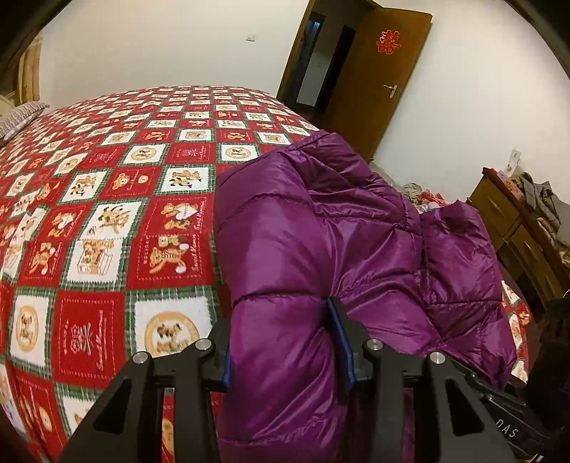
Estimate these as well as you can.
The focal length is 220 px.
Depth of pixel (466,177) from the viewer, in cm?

117.8 centimetres

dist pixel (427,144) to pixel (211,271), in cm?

195.8 centimetres

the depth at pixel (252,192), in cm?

14.1 centimetres

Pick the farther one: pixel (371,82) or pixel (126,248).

Pixel (371,82)

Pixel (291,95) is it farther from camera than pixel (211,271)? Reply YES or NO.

YES

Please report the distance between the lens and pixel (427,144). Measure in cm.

143.8 centimetres

